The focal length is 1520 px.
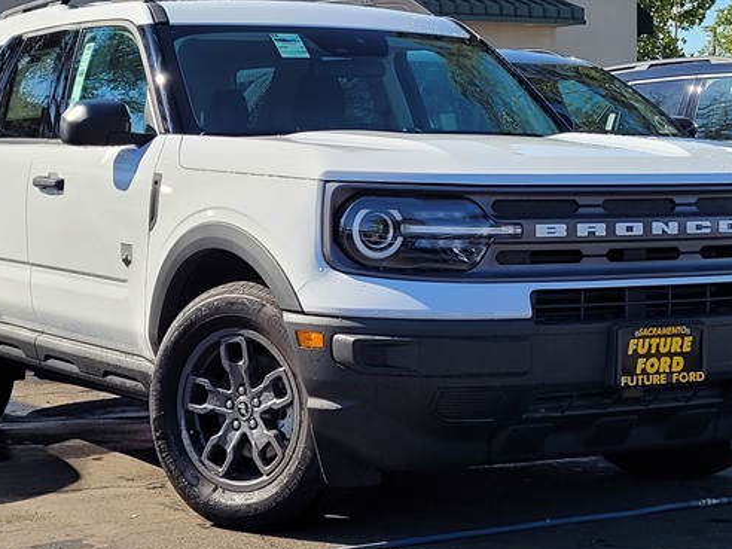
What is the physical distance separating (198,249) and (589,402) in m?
1.48

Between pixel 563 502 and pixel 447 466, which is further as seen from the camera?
pixel 563 502

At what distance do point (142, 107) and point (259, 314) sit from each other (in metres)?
1.38

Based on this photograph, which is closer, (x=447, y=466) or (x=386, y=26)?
(x=447, y=466)

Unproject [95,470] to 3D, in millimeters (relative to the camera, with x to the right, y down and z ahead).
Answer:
(-1152, 838, 6495)

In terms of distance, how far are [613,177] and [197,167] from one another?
4.92ft

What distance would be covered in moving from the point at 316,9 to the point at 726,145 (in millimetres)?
2897

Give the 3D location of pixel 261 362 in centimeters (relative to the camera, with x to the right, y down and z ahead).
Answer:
(-36, 30, 527)

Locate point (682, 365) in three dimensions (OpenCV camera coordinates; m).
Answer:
(1.05, 0.30, 5.03)

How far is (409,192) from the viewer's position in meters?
4.84

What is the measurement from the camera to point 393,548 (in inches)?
199

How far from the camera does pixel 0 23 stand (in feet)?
25.5

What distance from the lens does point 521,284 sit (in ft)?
15.9

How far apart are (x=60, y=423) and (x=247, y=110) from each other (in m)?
2.61

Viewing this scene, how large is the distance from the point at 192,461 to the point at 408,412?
996mm

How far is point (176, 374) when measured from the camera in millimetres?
5435

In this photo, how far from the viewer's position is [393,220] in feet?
15.8

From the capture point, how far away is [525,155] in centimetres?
519

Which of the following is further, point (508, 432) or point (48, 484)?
point (48, 484)

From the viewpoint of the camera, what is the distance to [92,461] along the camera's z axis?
671 cm

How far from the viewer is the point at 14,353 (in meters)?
6.79
